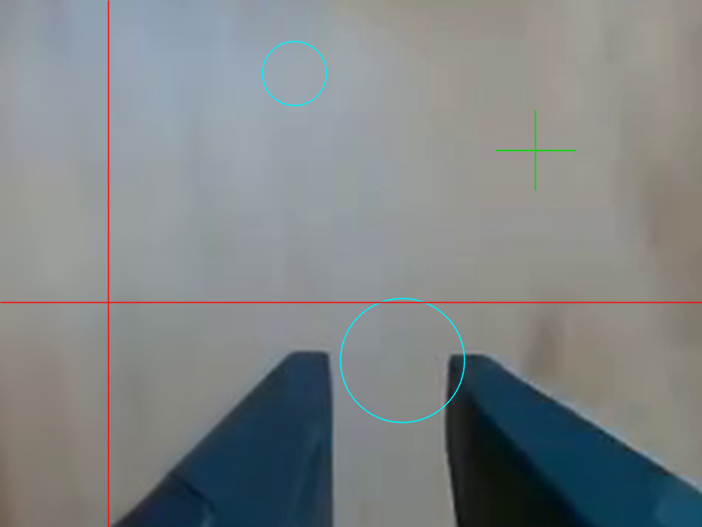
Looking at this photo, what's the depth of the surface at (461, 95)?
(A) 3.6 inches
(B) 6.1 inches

B

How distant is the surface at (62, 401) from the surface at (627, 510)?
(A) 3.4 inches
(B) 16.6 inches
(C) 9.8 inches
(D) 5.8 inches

A

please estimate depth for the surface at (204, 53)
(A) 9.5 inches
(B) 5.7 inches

B

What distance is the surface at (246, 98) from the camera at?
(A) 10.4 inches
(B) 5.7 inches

B

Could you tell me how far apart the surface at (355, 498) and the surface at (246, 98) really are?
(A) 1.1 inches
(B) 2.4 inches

B

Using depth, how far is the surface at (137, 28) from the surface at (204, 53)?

0.4 inches

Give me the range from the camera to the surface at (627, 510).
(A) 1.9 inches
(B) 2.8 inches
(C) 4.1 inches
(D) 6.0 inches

B

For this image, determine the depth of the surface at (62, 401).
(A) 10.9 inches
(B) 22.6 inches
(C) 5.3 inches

C

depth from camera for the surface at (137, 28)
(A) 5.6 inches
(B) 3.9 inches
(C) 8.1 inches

A

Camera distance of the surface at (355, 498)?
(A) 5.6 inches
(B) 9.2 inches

A

